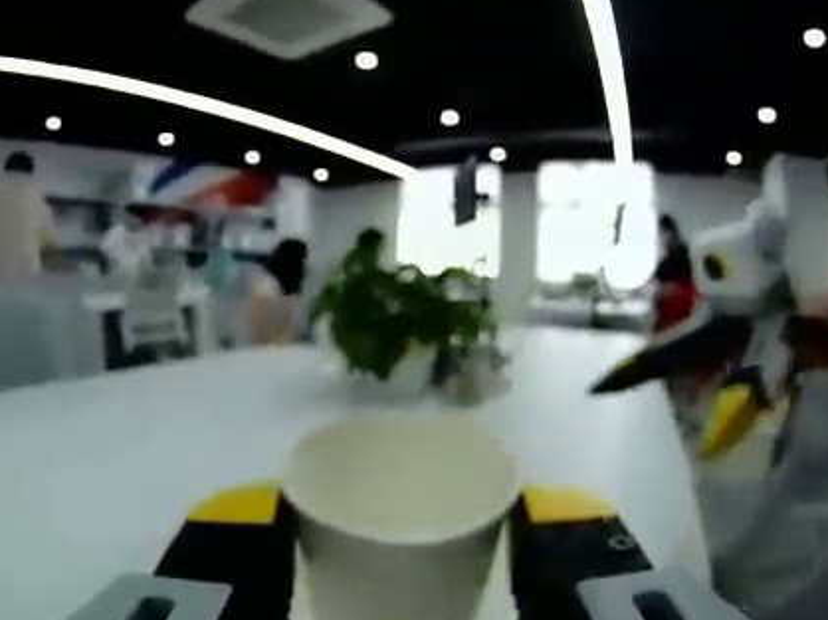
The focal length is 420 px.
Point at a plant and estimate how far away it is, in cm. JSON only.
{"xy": [383, 311], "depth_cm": 76.2}
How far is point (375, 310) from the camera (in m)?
0.783
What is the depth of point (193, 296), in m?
2.867
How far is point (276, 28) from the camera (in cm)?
213.4
